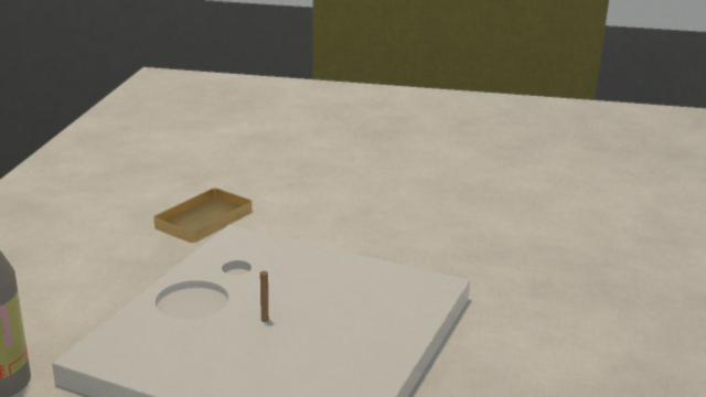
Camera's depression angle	25°
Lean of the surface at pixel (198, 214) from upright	90°
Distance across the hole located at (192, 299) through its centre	2 inches
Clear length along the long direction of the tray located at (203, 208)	3 inches
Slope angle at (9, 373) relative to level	89°
